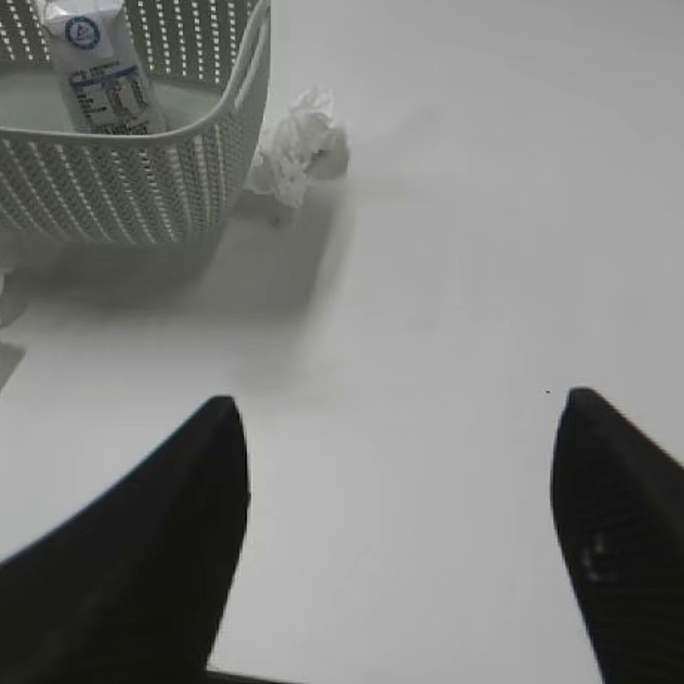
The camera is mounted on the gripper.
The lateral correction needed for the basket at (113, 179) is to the left.
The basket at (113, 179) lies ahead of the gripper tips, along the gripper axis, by 8.1 inches.
